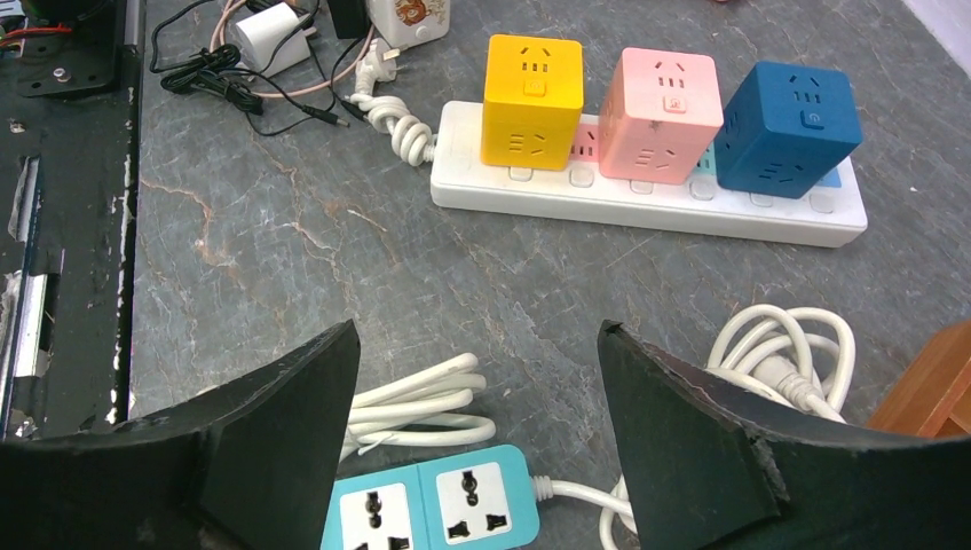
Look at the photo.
how much left or right till im lined up with the white adapter at pixel (423, 28)
(Unit: mm) Answer in JSON. Count left as positive. Answer: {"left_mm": 49}
Along the gripper's pointing direction, how far is the fingertip plane from the white adapter at pixel (423, 28) (mm)? Answer in JSON. Answer: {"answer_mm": 338}
